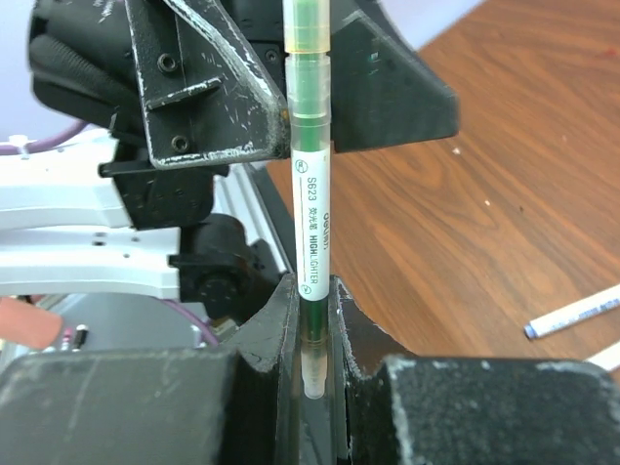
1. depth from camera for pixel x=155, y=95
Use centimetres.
14.0cm.
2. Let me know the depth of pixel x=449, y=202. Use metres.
0.422m.
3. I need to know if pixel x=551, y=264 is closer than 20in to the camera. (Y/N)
Y.
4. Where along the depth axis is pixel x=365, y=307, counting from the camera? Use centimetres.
40.5cm.
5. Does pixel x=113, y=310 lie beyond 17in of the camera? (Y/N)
Y.
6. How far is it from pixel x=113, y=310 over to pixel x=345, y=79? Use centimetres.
60.1cm.
